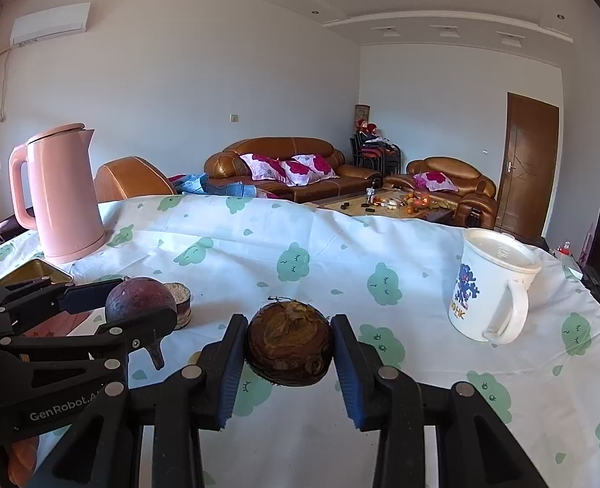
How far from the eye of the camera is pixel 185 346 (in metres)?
0.206

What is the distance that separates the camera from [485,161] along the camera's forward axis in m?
3.055

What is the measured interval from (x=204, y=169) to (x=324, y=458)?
111.25 inches

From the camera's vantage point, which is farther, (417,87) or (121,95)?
(417,87)

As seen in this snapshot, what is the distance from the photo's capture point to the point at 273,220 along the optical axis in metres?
0.385

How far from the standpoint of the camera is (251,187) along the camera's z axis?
5.393 feet

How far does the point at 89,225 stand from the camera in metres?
0.351

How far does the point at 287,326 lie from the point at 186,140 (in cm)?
279.4

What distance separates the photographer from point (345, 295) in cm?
29.6

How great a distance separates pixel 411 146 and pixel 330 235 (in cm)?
415.3

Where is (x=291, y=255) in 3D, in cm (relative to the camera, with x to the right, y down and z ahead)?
(-1.2, 1.5, 36.0)

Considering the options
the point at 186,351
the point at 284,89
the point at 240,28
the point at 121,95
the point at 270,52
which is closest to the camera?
the point at 186,351

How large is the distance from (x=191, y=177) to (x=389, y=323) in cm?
152.7

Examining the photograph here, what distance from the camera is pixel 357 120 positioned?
13.840 ft

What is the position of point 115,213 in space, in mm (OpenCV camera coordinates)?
(-370, -65, 437)

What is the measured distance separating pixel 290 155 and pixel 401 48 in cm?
290.4

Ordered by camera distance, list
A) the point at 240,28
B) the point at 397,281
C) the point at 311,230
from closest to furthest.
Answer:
the point at 397,281
the point at 311,230
the point at 240,28

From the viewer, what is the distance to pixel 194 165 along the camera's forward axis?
8.366 ft

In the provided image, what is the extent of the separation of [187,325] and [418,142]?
4336 mm

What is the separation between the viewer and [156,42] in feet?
5.699

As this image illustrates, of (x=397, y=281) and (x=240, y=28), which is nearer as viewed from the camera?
(x=397, y=281)

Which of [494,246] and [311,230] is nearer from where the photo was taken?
[494,246]

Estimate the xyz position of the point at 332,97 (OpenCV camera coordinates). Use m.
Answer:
(0.533, -2.304, 3.706)
